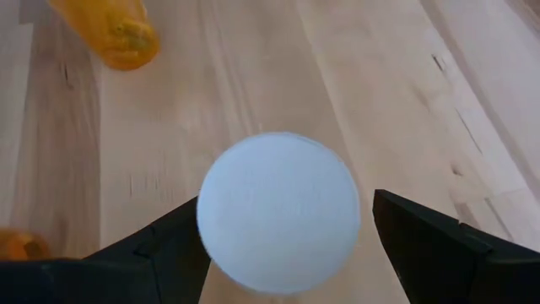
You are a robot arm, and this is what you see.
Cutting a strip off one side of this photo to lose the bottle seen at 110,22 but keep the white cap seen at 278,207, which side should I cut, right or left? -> Left
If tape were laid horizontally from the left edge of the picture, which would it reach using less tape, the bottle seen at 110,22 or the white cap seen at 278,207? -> The bottle
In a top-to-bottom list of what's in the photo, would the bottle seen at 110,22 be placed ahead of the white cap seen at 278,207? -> Yes
